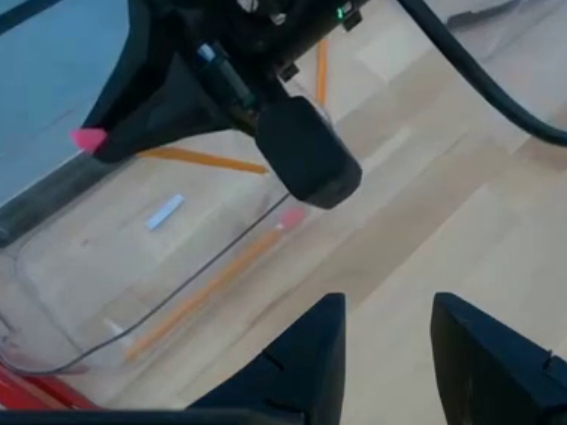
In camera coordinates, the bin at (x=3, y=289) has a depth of 41.7 cm.
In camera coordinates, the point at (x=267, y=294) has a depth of 40.6 cm.
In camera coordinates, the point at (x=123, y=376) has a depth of 38.3 cm.
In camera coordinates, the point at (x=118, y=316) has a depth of 40.3 cm.
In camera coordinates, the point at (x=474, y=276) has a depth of 40.5 cm.
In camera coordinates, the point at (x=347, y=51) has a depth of 51.6 cm.
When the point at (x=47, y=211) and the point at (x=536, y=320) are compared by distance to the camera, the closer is the point at (x=536, y=320).
